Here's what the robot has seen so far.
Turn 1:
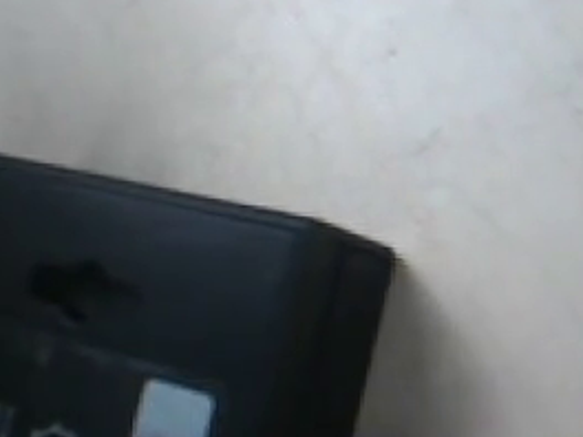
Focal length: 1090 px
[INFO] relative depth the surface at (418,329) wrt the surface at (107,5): -3.1cm
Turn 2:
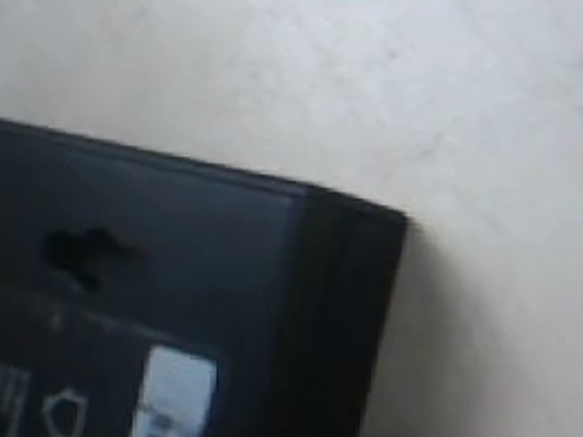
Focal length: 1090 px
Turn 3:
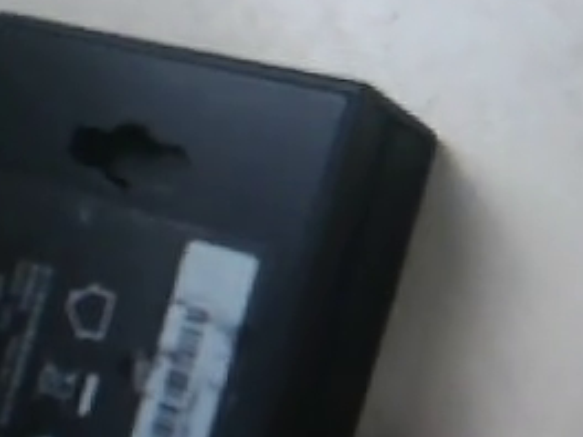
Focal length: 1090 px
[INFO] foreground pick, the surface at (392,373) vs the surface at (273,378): the surface at (273,378)
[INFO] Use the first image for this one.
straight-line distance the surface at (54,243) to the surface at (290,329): 3.0cm
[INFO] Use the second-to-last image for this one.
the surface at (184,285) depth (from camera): 11.1cm
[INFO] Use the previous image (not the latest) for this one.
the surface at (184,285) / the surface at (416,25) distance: 4.3cm
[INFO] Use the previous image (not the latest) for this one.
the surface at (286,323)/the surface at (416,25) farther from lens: the surface at (416,25)
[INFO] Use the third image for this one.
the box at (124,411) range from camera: 11.3cm
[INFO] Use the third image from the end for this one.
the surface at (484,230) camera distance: 12.4cm
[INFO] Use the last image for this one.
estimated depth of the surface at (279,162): 10.9cm
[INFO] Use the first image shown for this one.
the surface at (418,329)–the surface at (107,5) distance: 6.7cm
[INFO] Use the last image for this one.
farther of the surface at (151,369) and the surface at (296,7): the surface at (296,7)
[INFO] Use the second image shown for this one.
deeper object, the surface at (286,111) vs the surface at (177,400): the surface at (286,111)
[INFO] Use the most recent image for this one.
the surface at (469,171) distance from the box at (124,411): 4.7cm
